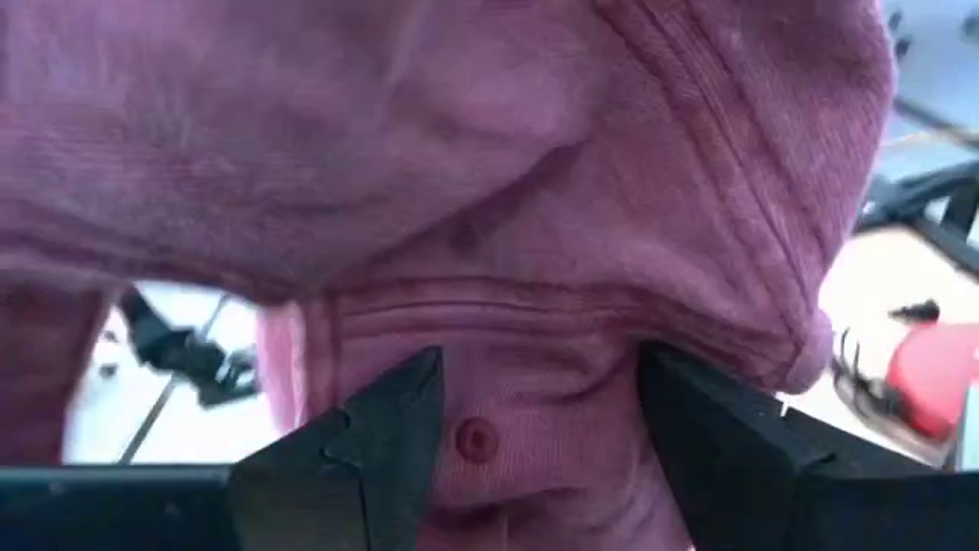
From where the fingers are now, what move reaches the maroon cloth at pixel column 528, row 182? Give all three directions. -> left: 0.4 cm; up: 3.9 cm; forward: 0.2 cm
